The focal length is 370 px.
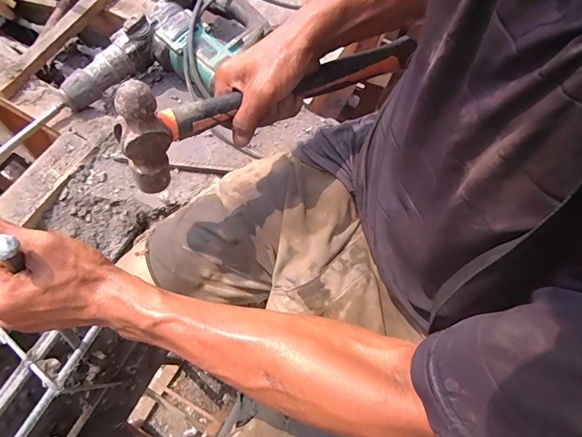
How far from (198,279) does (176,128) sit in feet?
0.65

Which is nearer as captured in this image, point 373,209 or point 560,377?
point 560,377

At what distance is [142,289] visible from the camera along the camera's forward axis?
288 millimetres

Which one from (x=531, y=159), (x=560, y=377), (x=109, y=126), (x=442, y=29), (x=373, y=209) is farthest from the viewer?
(x=109, y=126)

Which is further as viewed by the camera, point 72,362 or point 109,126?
point 109,126

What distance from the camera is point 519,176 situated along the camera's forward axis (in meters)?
0.21

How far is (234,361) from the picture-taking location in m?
0.27

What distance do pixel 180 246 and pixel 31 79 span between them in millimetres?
466

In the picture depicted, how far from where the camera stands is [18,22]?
0.71 m

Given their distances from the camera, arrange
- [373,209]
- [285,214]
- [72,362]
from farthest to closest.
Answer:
[72,362]
[285,214]
[373,209]

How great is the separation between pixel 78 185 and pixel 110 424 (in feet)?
1.67

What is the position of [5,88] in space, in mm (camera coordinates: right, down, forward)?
(-494, -225, 587)

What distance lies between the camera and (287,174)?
46.7 cm

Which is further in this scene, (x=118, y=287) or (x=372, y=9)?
(x=372, y=9)

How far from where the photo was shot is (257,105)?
1.143 feet

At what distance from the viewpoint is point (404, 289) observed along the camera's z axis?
1.252ft

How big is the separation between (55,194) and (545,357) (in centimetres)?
61.8

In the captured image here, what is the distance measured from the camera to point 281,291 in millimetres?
448

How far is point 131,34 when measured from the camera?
593mm

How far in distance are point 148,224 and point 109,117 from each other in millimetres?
208

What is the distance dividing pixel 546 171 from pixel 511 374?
0.10m

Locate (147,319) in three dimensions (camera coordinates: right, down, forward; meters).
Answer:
(-0.113, 0.079, 0.276)

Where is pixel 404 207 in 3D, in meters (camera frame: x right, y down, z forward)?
(0.105, -0.010, 0.360)
